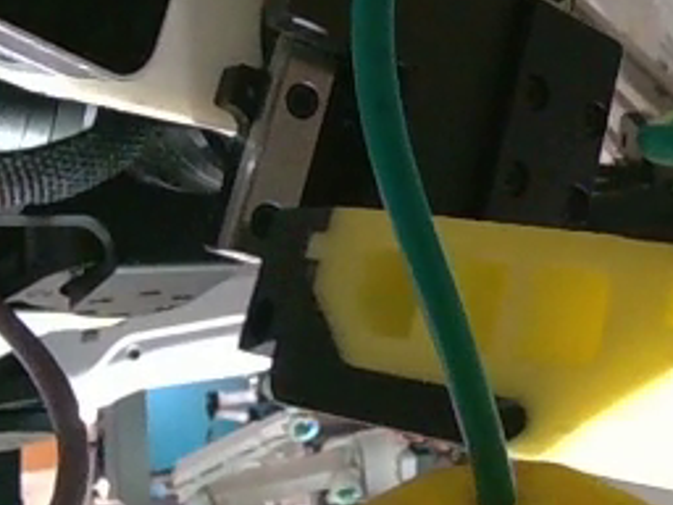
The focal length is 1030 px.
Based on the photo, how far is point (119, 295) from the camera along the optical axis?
0.30m

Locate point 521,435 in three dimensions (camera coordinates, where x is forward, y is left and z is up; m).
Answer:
(0.113, -0.020, -0.020)

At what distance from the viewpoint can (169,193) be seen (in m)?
0.27

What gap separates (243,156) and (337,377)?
0.05 metres

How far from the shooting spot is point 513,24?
176 mm

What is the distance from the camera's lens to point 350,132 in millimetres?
172

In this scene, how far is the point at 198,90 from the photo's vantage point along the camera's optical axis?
166mm

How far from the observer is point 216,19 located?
163 millimetres

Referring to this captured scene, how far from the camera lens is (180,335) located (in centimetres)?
48.9

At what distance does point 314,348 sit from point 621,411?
0.04 m

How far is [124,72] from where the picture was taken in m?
0.15

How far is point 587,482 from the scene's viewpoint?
0.279 feet

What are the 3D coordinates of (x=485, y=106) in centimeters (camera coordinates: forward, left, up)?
(17.6, -2.6, 2.5)

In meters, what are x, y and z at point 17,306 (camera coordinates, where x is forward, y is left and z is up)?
(0.336, 0.097, -0.015)
